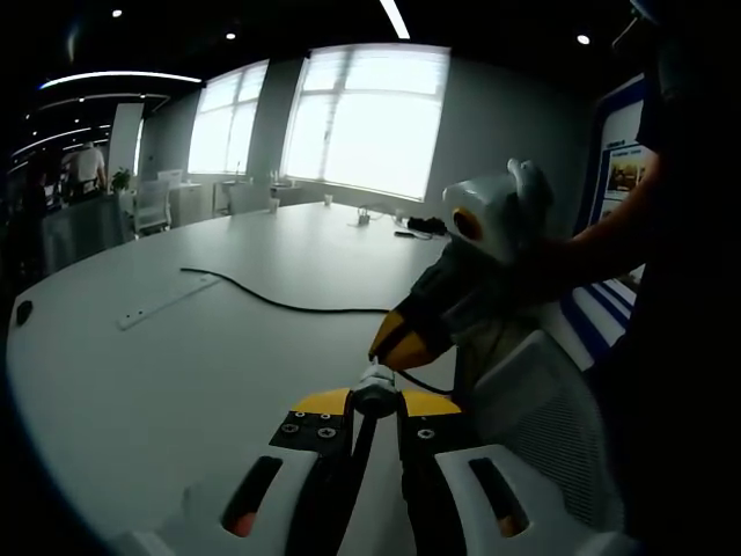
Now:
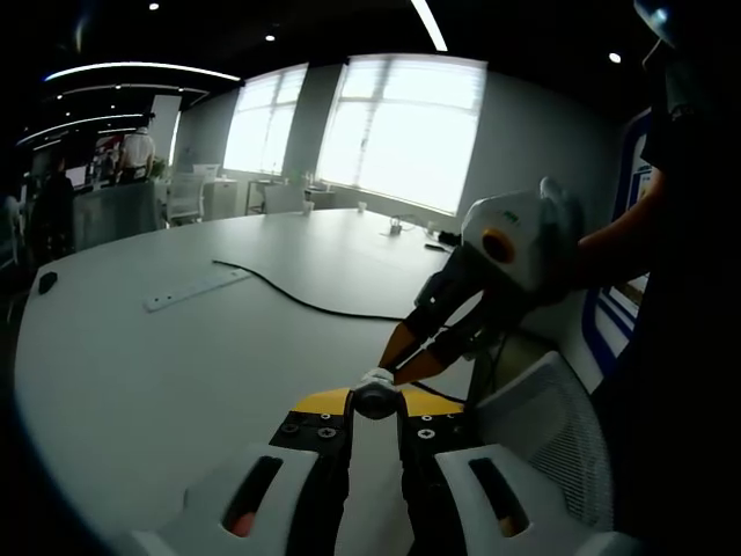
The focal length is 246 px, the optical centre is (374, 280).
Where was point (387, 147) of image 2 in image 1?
[350, 138]
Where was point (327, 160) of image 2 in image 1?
[290, 156]
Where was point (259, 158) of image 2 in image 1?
[223, 159]
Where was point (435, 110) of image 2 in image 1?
[398, 98]
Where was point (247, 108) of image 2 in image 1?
[209, 109]
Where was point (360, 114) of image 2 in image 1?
[323, 106]
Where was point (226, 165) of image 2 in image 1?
[190, 169]
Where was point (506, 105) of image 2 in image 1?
[470, 90]
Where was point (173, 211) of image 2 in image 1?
[140, 222]
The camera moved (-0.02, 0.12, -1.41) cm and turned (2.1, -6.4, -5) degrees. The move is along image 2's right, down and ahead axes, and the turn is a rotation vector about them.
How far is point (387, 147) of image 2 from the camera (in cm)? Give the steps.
Match in image 1: (350, 138)
Lens distortion: too large to triangulate
Estimated depth ≈ 256.6 cm
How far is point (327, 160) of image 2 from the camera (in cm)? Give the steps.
Match in image 1: (290, 156)
Lens distortion: too large to triangulate
Estimated depth ≈ 300.1 cm
